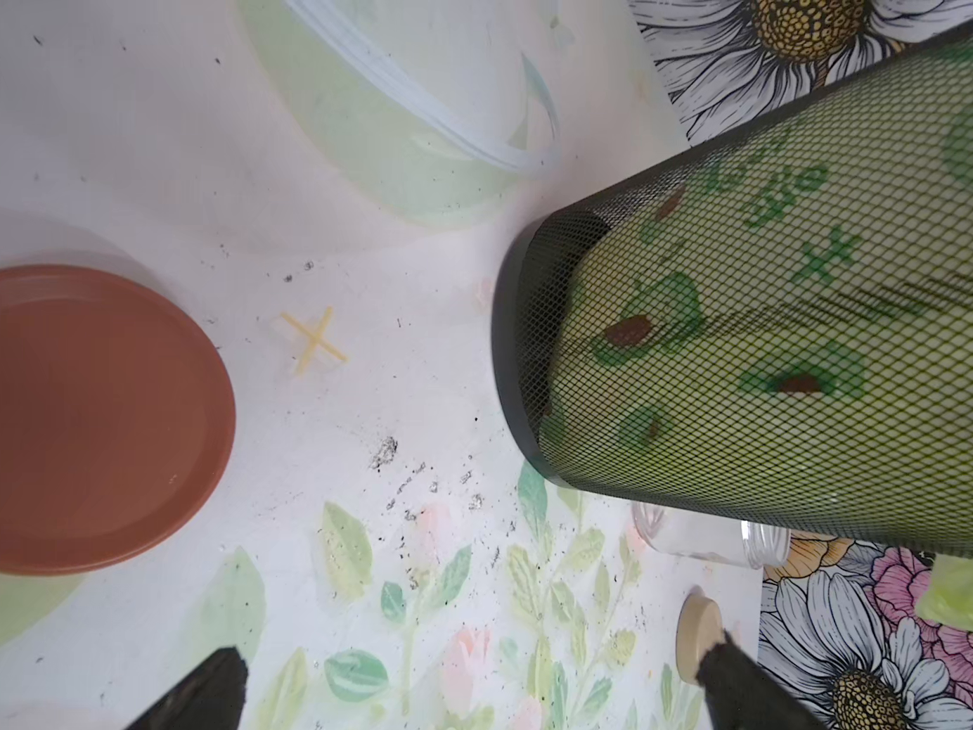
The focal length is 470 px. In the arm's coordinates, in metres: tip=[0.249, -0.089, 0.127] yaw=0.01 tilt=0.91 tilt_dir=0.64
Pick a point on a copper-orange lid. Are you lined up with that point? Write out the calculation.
Copper-orange lid: at (44, 420)
Going straight down, the gripper lands at: (252, 556)
Gap right in the image ≈ -0.060 m
Gap up in the image ≈ 0.049 m
Image right, in the arm's axes = (cos(yaw), sin(yaw)) = (cos(0.01), sin(0.01)) = (1.000, 0.010)
Image up, in the arm's axes = (-sin(yaw), cos(yaw)) = (-0.010, 1.000)
Move = gap right * image right + gap up * image up = -0.060 * (1.000, 0.010) + 0.049 * (-0.010, 1.000) = (-0.060, 0.048) m
Goal = tip + move = (0.249, -0.089) + (-0.060, 0.048) = (0.189, -0.041) m
Distance to move = sqrt((-0.060)^2 + 0.048^2) = 0.077 m
Lined up (within 0.02 m)? 0.077 >= 0.02, so no
